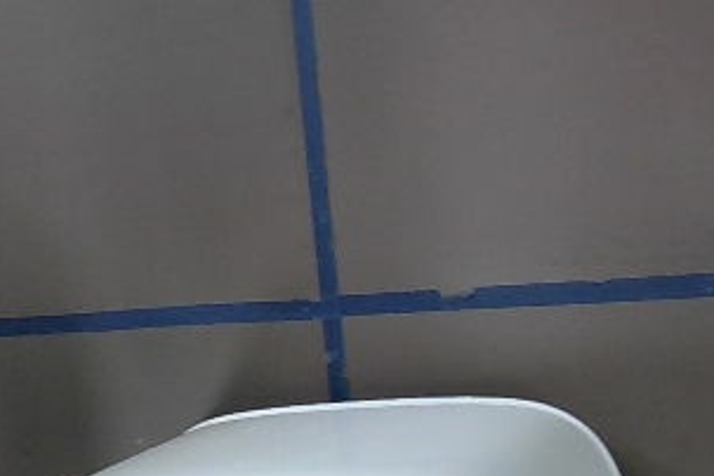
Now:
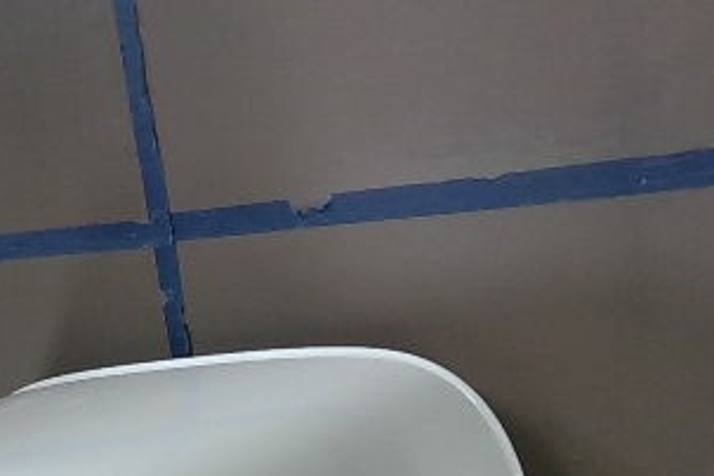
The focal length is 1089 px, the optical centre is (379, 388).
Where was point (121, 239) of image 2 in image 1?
[295, 312]
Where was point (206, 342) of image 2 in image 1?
[363, 390]
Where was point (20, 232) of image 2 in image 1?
[202, 304]
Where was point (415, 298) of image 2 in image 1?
[536, 363]
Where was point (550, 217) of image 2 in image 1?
[641, 310]
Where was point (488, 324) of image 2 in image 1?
[591, 382]
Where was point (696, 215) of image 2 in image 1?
out of view
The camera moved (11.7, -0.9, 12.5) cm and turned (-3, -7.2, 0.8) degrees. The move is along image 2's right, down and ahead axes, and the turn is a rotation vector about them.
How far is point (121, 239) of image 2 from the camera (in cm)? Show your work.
Match in image 1: (295, 312)
Lens distortion: small
With the camera's turn undone = (295, 312) rotated by (3, 7.2, -0.8) degrees = (431, 255)
Disparity in x = 431 − 121 = 310 px
Pixels from centre = 431 − 379 = 52 px
Depth = (focal length × move right − pixels from centre × move ahead) ÷ disparity = (1089 × 11.7 − 52 × 12.5) ÷ 310 = (12741.3 − 650) ÷ 310 = 12091.3 ÷ 310 = 39.0 cm
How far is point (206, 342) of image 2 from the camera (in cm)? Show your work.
Match in image 1: (363, 390)
Lens distortion: small
With the camera's turn undone = (363, 390) rotated by (3, 7.2, -0.8) degrees = (500, 332)
Disparity in x = 500 − 206 = 294 px
Pixels from centre = 500 − 379 = 121 px
Depth = (focal length × move right − pixels from centre × move ahead) ÷ disparity = (1089 × 11.7 − 121 × 12.5) ÷ 294 = (12741.3 − 1512.5) ÷ 294 = 11228.8 ÷ 294 = 38.2 cm
